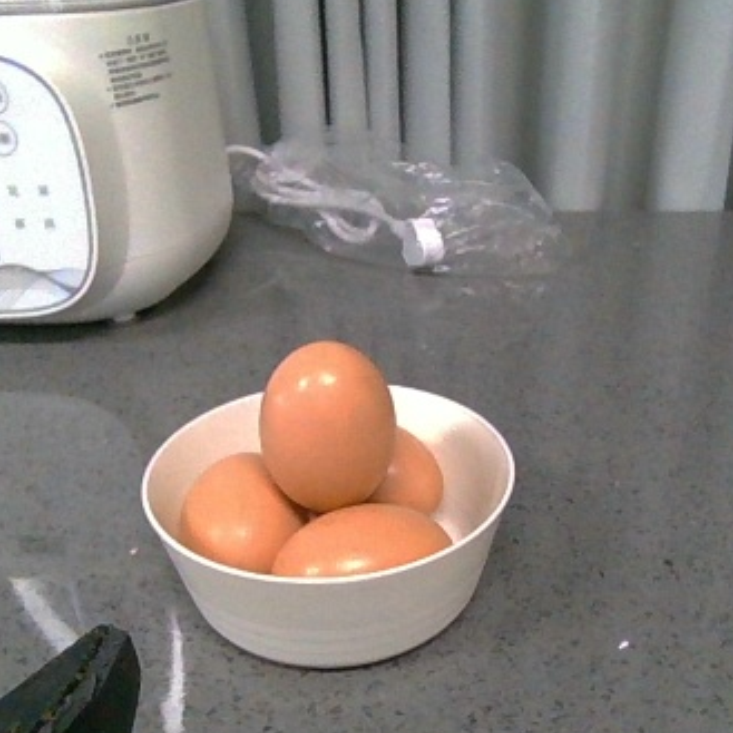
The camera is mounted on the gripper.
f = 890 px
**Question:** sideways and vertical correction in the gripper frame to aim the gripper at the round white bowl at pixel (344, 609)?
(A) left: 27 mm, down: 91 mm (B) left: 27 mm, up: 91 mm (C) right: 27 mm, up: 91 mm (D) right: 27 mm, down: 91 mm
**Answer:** A

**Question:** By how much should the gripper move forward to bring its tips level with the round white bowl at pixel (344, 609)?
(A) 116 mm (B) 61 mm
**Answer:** A

